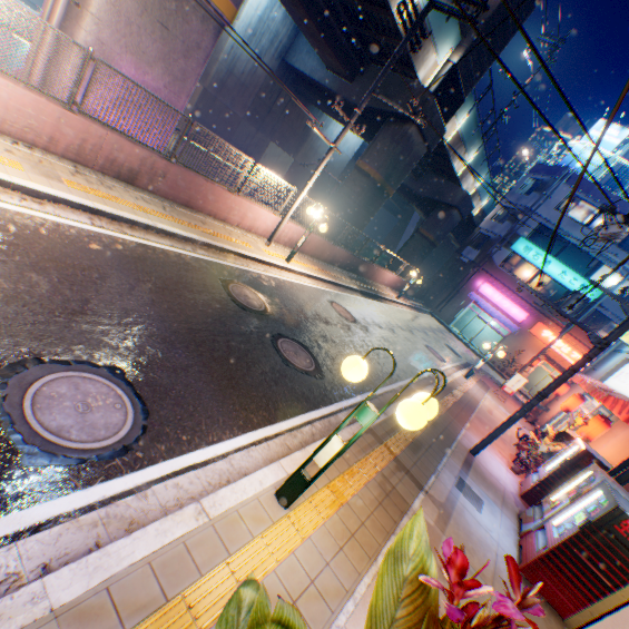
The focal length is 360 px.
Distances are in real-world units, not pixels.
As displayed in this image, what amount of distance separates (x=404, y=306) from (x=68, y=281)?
78.3 feet

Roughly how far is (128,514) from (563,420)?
1928 centimetres

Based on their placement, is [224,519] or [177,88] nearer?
[224,519]

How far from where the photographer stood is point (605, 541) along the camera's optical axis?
5.75m

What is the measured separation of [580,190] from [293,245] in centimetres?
2753

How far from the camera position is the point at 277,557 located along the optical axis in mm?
3518

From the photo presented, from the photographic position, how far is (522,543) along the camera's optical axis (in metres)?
6.95

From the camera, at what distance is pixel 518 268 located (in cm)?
3237

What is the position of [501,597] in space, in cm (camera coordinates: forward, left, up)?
(89, -48, -72)

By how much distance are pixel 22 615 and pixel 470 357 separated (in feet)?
94.9

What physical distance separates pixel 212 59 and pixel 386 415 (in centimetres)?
2129

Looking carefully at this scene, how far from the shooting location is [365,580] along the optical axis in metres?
3.99

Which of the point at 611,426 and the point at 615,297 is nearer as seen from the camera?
the point at 615,297

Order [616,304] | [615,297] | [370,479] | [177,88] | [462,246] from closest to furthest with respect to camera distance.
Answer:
[370,479] < [615,297] < [177,88] < [616,304] < [462,246]

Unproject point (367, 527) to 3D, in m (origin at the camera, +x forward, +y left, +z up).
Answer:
(4.74, -0.72, -2.90)

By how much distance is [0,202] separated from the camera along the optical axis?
18.7 ft

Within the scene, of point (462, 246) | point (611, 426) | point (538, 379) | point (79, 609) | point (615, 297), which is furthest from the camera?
point (462, 246)

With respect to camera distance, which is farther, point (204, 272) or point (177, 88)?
point (177, 88)

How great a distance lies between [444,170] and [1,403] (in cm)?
3095

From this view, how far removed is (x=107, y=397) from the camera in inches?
158

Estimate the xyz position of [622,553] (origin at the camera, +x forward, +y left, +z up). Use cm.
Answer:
(563, -491, -382)

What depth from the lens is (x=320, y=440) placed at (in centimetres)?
566

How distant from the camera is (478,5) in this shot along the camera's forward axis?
1063 centimetres
